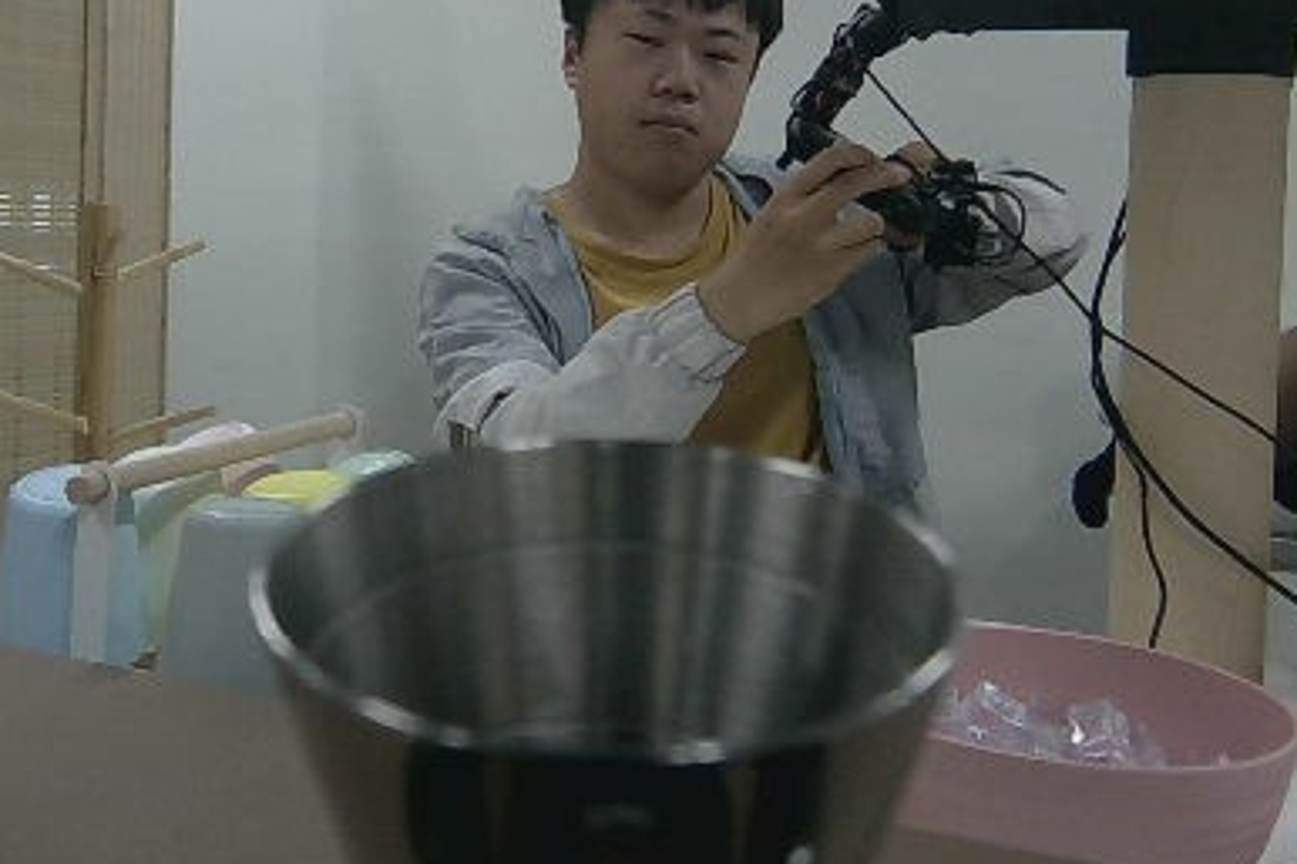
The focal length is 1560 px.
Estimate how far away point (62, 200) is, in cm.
196.2
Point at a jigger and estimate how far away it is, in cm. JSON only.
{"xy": [549, 845], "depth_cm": 16.7}
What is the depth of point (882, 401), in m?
1.376
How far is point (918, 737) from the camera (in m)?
0.198
